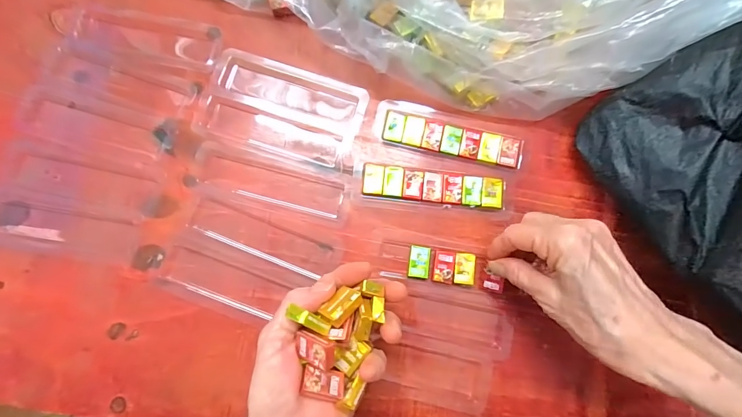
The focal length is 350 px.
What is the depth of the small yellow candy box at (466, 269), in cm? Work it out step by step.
Endpoints: (466, 252), (463, 285)
True size ≈ 2.7 cm
Size in pixels = √((466 - 463)² + (285 - 252)²) = 33 px
Depth = focal length · true size / size in pixels = 350 · 2.7 / 33 = 28.6 cm
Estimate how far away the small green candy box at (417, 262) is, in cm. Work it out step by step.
Endpoints: (421, 246), (417, 278)
True size ≈ 2.7 cm
Size in pixels = √((421 - 417)² + (278 - 246)²) = 32 px
Depth = focal length · true size / size in pixels = 350 · 2.7 / 32 = 29.5 cm
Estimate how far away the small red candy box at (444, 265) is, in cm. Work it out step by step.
Endpoints: (445, 250), (441, 282)
True size ≈ 2.7 cm
Size in pixels = √((445 - 441)² + (282 - 250)²) = 32 px
Depth = focal length · true size / size in pixels = 350 · 2.7 / 32 = 29.5 cm
